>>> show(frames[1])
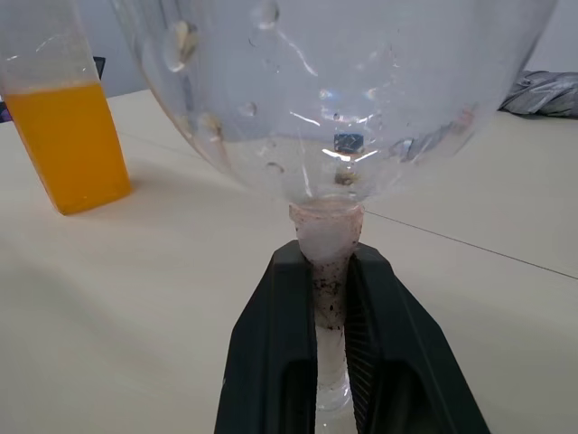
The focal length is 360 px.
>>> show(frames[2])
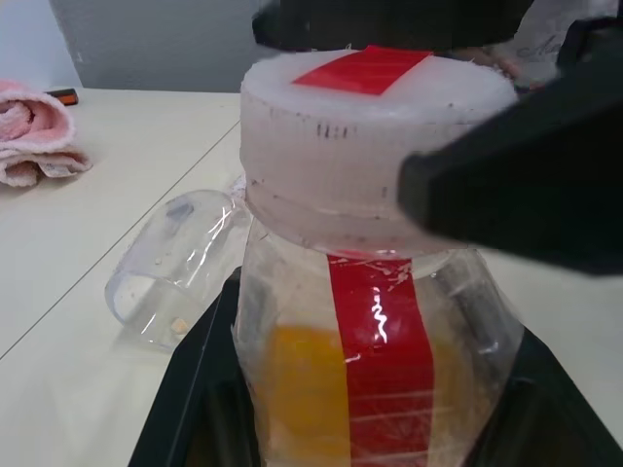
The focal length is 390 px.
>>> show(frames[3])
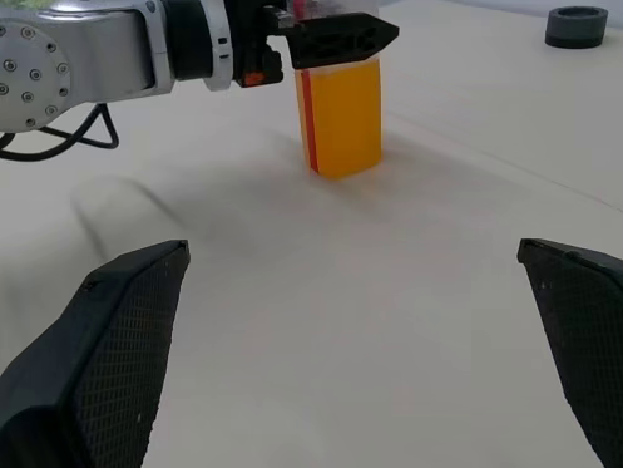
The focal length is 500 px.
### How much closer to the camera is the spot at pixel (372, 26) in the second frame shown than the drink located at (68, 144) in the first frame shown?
6 inches

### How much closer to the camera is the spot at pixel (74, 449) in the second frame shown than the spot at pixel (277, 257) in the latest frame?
5 inches

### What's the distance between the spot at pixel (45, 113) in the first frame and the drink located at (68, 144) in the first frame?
1 inch

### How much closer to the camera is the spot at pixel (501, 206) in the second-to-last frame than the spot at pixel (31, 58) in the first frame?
6 inches

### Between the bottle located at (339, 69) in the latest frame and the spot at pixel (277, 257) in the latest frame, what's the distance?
5 inches

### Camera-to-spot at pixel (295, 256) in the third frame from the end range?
3 inches

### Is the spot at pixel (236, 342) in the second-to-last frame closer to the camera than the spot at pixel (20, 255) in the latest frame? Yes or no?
yes

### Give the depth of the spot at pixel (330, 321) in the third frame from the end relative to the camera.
3 inches

